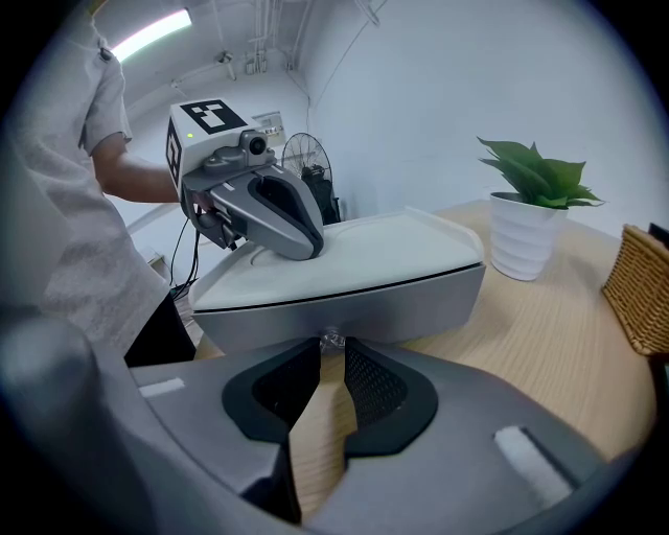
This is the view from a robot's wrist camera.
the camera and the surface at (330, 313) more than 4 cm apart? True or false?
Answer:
true
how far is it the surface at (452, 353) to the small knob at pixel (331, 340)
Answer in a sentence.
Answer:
Between the surface at (452, 353) and the small knob at pixel (331, 340), the distance is 10 cm.
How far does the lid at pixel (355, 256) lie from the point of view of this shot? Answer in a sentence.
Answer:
The lid at pixel (355, 256) appears at a camera distance of 13 cm.
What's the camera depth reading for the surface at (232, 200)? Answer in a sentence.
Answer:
The z-distance from the camera to the surface at (232, 200) is 11 cm.
